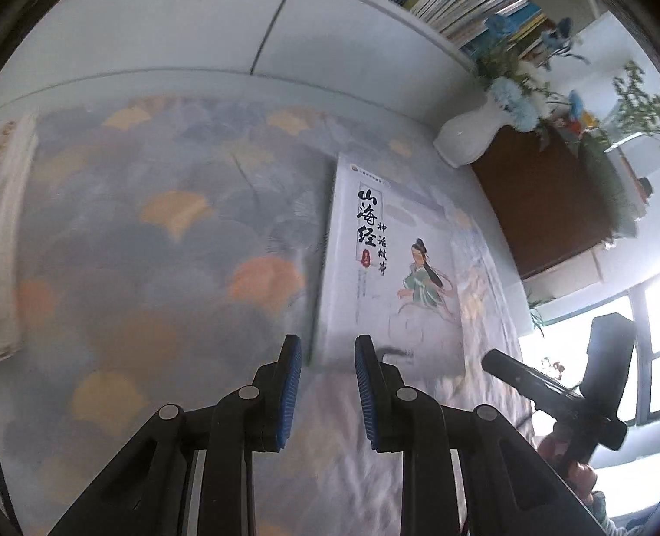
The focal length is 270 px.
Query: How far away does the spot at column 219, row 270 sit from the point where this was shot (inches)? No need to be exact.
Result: Approximately 7 in.
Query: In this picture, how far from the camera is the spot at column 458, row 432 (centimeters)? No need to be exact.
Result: It's about 6 cm away.
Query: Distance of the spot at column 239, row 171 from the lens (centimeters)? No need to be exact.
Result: I'd estimate 22 cm.
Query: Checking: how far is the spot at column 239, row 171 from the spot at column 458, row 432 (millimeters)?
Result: It comes to 238 mm.
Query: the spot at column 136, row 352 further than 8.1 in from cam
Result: Nope
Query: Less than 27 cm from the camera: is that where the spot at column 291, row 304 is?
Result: Yep
